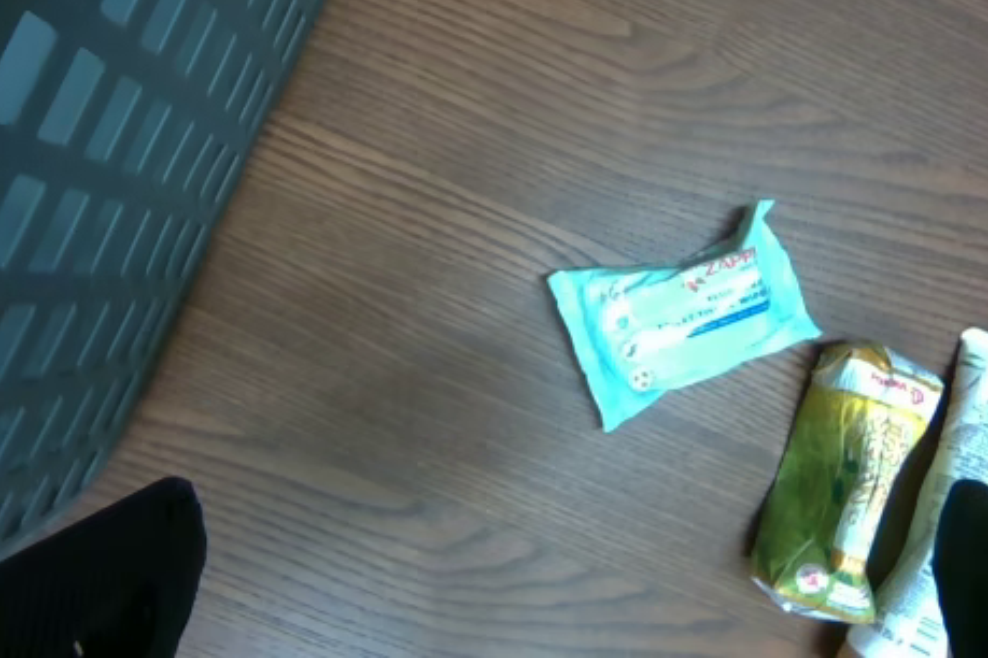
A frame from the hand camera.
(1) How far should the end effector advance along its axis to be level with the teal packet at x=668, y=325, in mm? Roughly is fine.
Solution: Something like 232mm.
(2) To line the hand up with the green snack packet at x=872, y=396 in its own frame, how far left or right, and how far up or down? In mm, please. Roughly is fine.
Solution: Move the gripper 154mm to the right and 133mm down.
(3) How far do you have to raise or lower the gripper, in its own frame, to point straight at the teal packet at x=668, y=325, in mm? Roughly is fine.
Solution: The gripper's vertical error to the teal packet at x=668, y=325, expressed in its own frame, is 106mm down.
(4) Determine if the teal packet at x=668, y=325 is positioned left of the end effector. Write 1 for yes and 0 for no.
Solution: 0
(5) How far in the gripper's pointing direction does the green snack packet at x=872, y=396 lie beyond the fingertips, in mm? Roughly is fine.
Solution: Something like 209mm.
